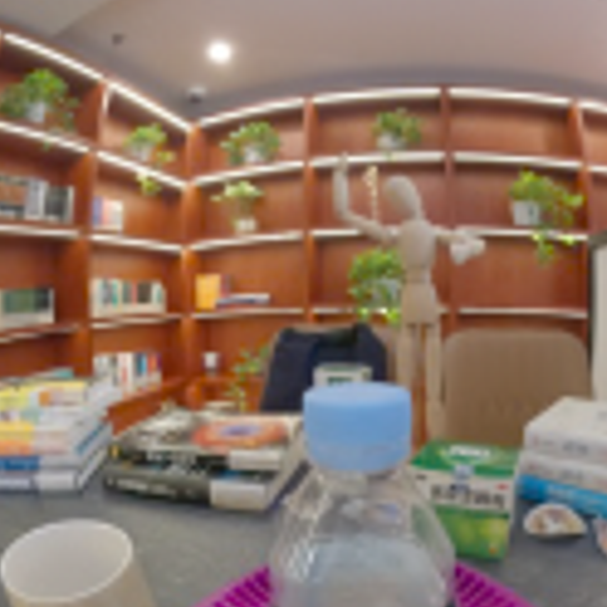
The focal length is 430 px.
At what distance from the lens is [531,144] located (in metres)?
2.17

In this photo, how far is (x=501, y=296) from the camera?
220.6 cm

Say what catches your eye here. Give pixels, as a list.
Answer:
- cream paper cup [70,594]
- clear plastic water bottle [359,589]

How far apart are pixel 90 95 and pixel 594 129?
2868 millimetres

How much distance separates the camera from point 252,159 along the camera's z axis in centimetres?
251.0

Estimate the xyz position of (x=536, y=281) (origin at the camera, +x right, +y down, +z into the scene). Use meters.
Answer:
(1.280, -0.172, 2.148)

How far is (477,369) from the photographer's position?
36.49 inches

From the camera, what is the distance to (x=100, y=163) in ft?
6.71

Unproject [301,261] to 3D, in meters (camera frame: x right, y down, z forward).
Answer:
(-0.019, -0.258, 2.618)

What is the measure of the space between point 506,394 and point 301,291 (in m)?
1.80

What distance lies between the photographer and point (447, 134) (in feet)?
7.09

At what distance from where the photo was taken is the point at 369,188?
94.26 inches

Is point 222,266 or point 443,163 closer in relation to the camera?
point 443,163

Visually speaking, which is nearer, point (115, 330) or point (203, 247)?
point (115, 330)

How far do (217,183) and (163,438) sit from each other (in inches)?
97.07

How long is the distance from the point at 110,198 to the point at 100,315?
2.373ft

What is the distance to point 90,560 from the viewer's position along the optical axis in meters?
0.19

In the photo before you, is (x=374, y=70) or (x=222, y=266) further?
(x=222, y=266)
